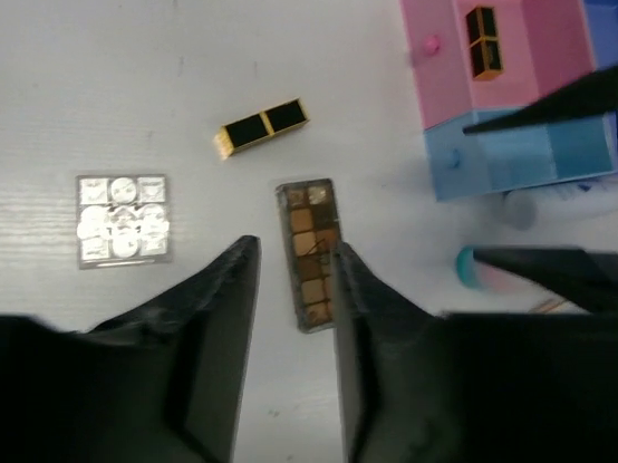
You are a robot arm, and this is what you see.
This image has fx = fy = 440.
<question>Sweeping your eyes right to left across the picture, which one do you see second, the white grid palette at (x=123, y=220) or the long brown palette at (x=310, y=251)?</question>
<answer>The white grid palette.</answer>
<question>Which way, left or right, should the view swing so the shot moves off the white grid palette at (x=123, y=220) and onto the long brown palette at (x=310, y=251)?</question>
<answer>Right.</answer>
